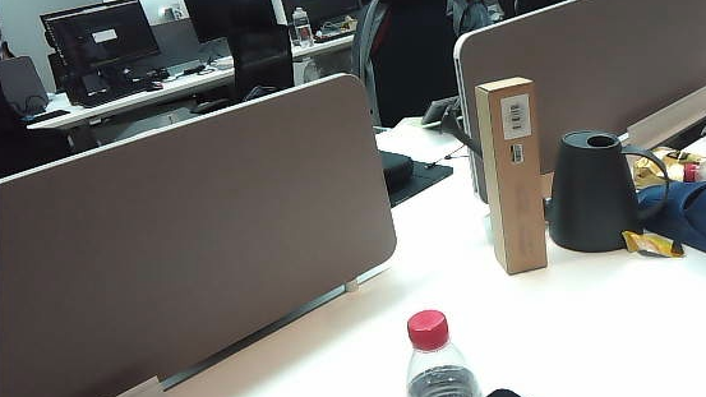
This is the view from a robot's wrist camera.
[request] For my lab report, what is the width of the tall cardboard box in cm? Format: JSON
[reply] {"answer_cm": 7.9}
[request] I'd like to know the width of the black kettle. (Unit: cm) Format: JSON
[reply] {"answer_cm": 17.5}
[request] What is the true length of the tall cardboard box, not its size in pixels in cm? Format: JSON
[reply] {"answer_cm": 29.6}
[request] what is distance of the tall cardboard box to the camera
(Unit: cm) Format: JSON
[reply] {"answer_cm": 80.8}
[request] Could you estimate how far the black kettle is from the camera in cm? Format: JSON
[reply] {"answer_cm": 90.8}
